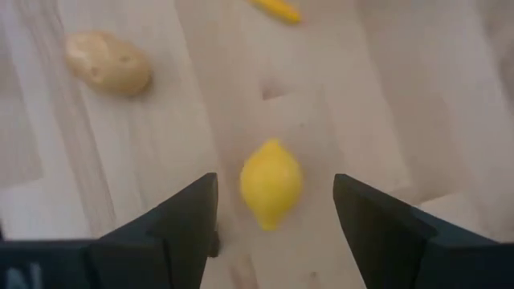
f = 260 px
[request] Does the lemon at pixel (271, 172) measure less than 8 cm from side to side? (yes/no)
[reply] Yes.
